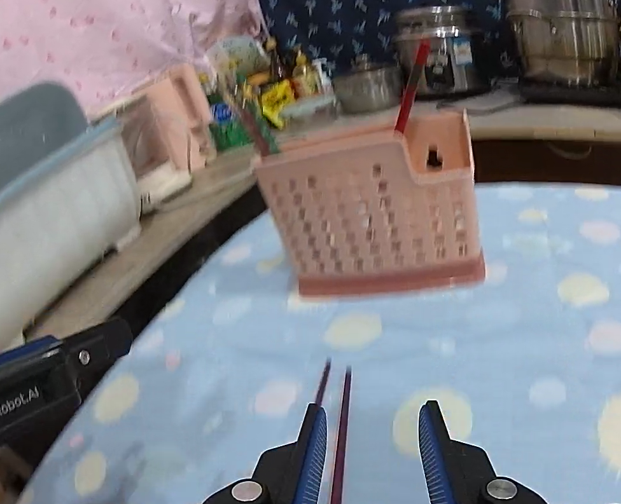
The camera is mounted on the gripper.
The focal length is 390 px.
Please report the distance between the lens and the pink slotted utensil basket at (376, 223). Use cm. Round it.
About 33 cm from the camera.
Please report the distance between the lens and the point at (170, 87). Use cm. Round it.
About 77 cm from the camera.
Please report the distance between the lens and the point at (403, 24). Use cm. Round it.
About 90 cm from the camera.
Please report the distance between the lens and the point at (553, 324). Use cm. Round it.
About 26 cm from the camera.
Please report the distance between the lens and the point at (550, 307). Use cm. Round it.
About 27 cm from the camera.
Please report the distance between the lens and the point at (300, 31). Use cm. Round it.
About 127 cm from the camera.
